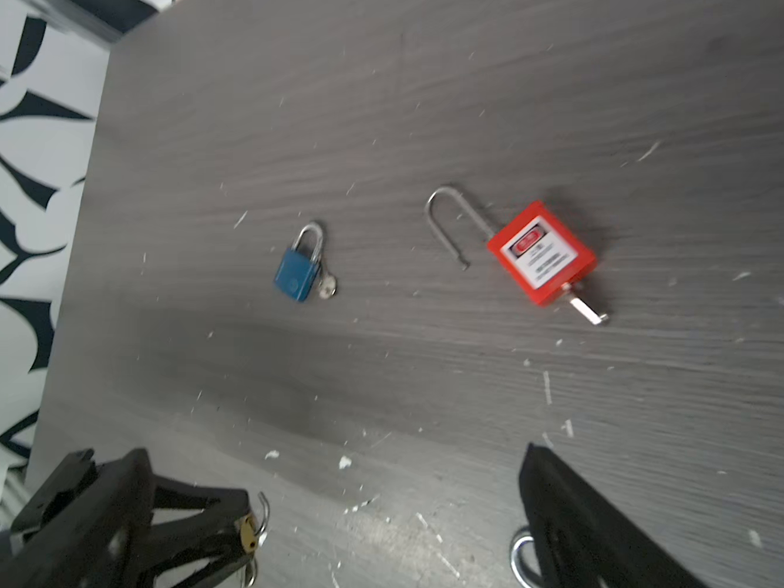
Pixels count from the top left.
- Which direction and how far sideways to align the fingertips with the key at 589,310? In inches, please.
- 5.3in to the right
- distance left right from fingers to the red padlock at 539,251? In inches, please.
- 4.6in to the right
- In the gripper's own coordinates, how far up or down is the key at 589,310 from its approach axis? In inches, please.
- 1.5in down
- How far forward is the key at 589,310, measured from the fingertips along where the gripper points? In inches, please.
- 4.3in
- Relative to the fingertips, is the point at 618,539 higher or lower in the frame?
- lower
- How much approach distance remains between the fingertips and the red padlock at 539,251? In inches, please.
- 5.3in
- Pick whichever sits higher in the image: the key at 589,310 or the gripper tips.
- the key at 589,310
